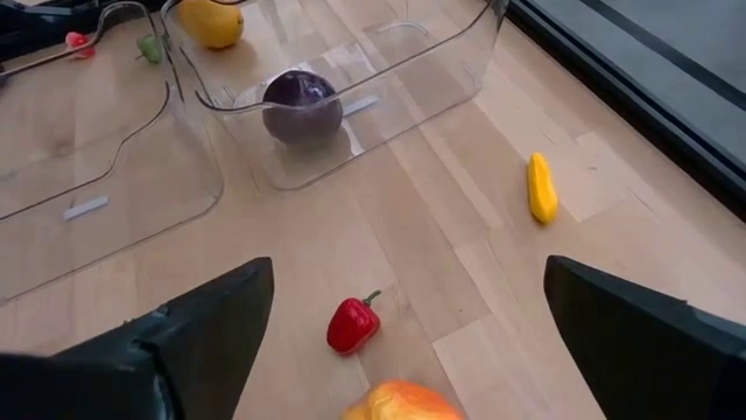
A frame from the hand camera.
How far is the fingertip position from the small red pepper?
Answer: It's 14.6 centimeters.
